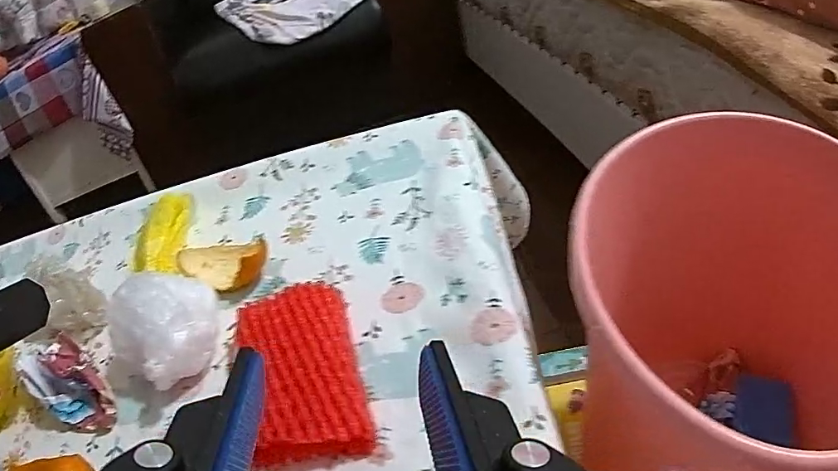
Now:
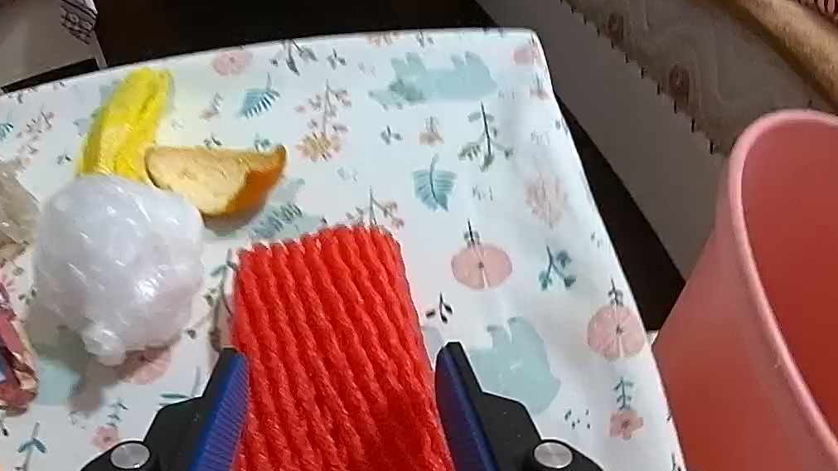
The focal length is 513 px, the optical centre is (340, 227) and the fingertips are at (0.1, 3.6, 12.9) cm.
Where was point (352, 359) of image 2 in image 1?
[304, 363]
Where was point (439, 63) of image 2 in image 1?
[382, 153]
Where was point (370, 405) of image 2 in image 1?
[314, 388]
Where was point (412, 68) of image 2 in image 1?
[362, 161]
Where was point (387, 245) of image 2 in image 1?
[329, 292]
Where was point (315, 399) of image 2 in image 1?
[281, 388]
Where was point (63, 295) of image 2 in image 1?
[129, 349]
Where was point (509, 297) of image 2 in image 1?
[420, 315]
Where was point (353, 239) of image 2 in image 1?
[305, 291]
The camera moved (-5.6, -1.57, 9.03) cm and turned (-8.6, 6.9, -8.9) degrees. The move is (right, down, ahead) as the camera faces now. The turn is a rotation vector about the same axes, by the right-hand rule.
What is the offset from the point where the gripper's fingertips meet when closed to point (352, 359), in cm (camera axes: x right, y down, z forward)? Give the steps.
Same point in image 1: (304, 363)
Lens distortion: small
Without the rotation = (304, 363) rotated by (8.6, -6.9, 8.9) degrees = (228, 273)
Shift in x = 228 - 352 = -124 px
Pixels from centre = 228 - 340 = -112 px
Depth = (focal length * move right - pixels from centre * move ahead) / shift = (513 * (-5.6) - (-112) * 9.03) / (-124) = (-2872.8 - (-1011.36)) / (-124) = -1861.44 / (-124) = 15.0 cm
Right of the camera = (x - centre x) * depth / focal length = (352 - 340) * 15.0 / 513 = 0.4 cm
Down from the camera = (y - centre y) * depth / focal length = (359 - 227) * 15.0 / 513 = 3.9 cm
From the fingertips = (right, down, depth) - fingertips = (0.4, 3.9, 15.0) - (0.1, 3.6, 12.9) = (0.3, 0.3, 2.1) cm
If I closed now, would that point be between the fingertips? no
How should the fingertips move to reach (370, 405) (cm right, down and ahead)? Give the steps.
Same point in image 1: (314, 388)
Lens distortion: small
Without the rotation = (314, 388) rotated by (8.6, -6.9, 8.9) degrees = (235, 298)
Shift in x = 235 - 370 = -135 px
Pixels from centre = 235 - 340 = -105 px
Depth = (focal length * move right - pixels from centre * move ahead) / shift = (513 * (-5.6) - (-105) * 9.03) / (-135) = (-2872.8 - (-948.15)) / (-135) = -1924.65 / (-135) = 14.3 cm
Right of the camera ~ 0.9 cm
Down from the camera ~ 5.1 cm
From the fingertips = (right, down, depth) - fingertips = (0.9, 5.1, 14.3) - (0.1, 3.6, 12.9) = (0.8, 1.5, 1.4) cm
If I closed now, would that point be between the fingertips? maybe
